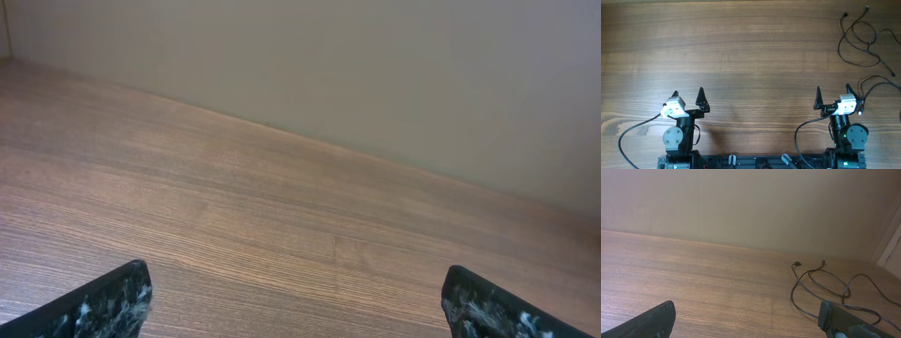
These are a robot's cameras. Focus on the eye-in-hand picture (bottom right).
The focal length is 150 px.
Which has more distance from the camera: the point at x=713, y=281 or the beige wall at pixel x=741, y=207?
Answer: The beige wall at pixel x=741, y=207
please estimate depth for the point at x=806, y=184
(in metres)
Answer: 0.543 metres
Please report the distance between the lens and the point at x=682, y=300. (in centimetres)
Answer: 34.2 centimetres
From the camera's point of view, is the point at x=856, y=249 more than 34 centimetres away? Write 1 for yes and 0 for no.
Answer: 1
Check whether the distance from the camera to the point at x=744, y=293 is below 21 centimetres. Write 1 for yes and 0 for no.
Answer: 0
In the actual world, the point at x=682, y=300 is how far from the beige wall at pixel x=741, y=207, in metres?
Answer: 0.398 metres
